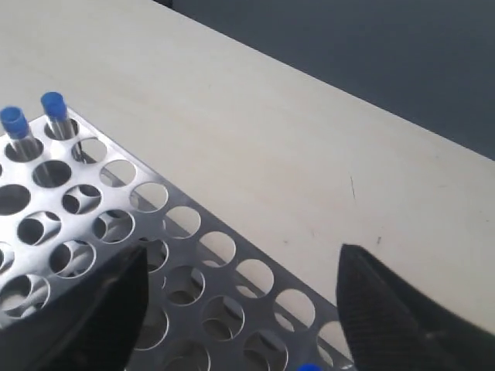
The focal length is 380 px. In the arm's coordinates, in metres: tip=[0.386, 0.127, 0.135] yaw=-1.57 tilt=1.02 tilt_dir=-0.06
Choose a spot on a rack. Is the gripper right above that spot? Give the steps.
Rack: pixel (203, 230)
Where the gripper would land: (223, 339)
Offset right in the image ≈ -0.014 m
Offset up in the image ≈ 0.059 m
Image right, in the arm's axes = (cos(yaw), sin(yaw)) = (cos(-1.57), sin(-1.57)) = (0.001, -1.000)
Image up, in the arm's axes = (-sin(yaw), cos(yaw)) = (1.000, 0.001)
Move = offset right × image right + offset up × image up = -0.014 × (0.001, -1.000) + 0.059 × (1.000, 0.001) = (0.059, 0.014) m
New position = tip + move = (0.386, 0.127) + (0.059, 0.014) = (0.445, 0.141) m
Distance to move = √(0.059² + 0.014²) = 0.061 m
Lined up (within 0.02 m)? 0.061 ≥ 0.02, so no
